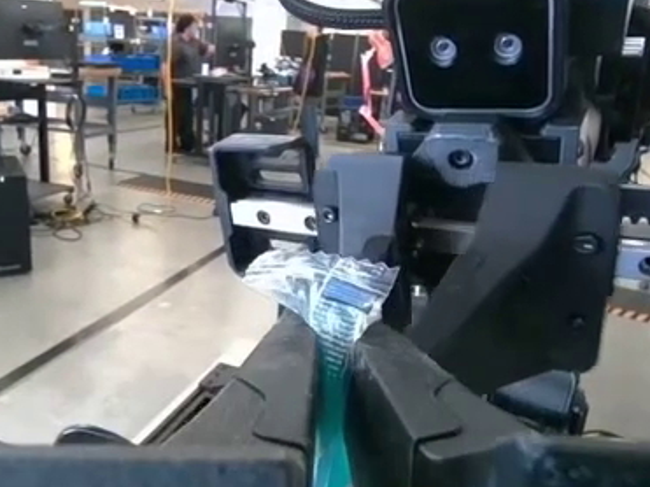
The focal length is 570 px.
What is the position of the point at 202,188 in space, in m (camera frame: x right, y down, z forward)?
(-1.122, -0.501, 5.079)

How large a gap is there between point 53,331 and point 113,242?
1.25m

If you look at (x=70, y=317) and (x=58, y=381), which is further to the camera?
(x=70, y=317)

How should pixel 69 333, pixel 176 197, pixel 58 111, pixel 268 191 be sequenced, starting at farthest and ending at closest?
pixel 176 197 > pixel 58 111 > pixel 69 333 > pixel 268 191

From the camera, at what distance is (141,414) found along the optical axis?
2.09 meters

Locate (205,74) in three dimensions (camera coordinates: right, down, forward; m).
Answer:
(-1.094, -1.542, 5.084)

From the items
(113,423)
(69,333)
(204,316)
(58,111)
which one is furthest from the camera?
(58,111)

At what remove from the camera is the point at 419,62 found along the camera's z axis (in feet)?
0.59

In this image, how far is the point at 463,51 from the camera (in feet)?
0.57

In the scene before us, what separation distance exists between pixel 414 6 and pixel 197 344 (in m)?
2.58

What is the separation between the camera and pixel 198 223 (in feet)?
14.26

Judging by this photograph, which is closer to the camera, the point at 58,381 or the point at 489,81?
the point at 489,81

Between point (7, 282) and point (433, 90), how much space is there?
332.3 centimetres

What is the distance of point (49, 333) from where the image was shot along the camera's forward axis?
99.95 inches

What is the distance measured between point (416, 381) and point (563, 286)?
0.10 meters

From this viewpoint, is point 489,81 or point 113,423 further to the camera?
point 113,423

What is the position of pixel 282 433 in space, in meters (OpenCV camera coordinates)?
(-0.005, 0.020, 0.061)

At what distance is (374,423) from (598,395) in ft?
9.41

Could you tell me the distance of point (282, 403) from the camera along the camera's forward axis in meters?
0.07

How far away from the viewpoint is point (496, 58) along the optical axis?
6.75 inches

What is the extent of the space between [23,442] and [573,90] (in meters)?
2.14

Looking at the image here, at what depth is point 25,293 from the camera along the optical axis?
2891mm

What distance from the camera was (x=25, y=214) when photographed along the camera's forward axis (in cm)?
306.8
